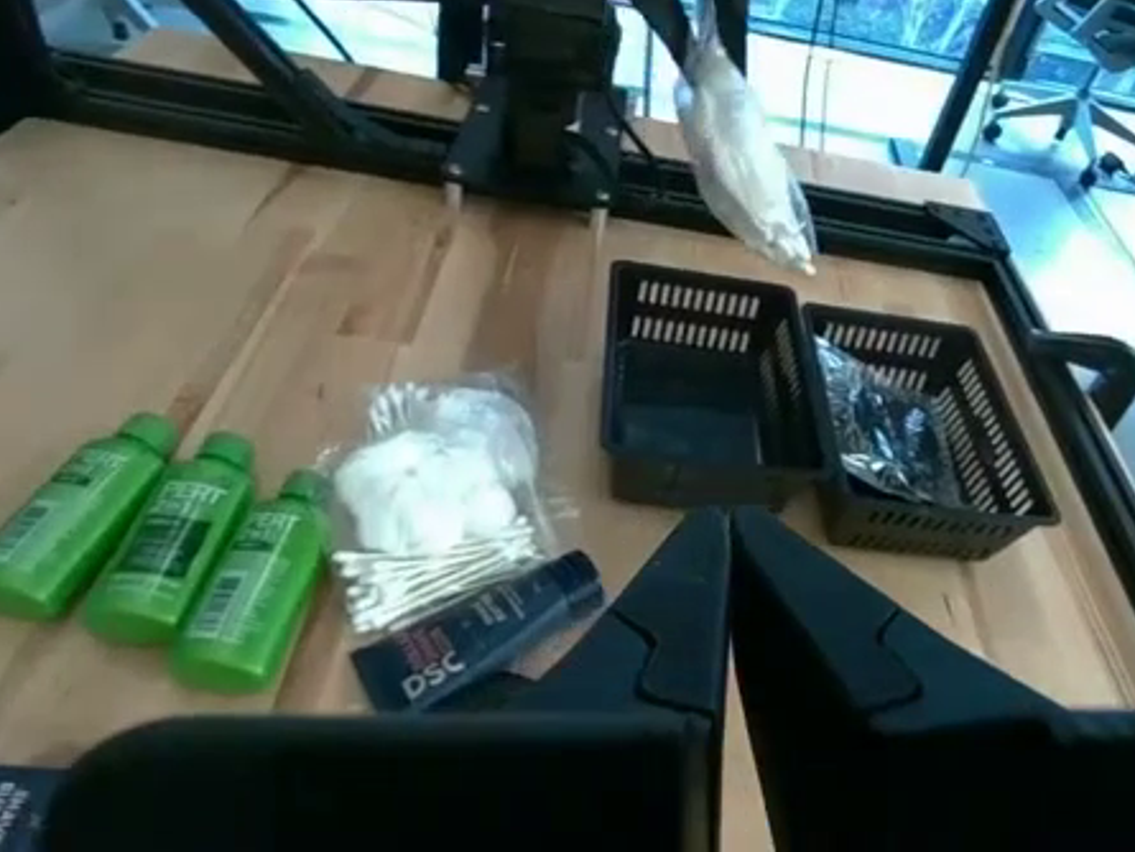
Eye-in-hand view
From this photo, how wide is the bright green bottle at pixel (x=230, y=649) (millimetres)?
I'd estimate 37 mm.

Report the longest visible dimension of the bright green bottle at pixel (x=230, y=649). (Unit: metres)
0.097 m or so.

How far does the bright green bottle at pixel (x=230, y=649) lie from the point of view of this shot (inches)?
12.0 in from the camera.

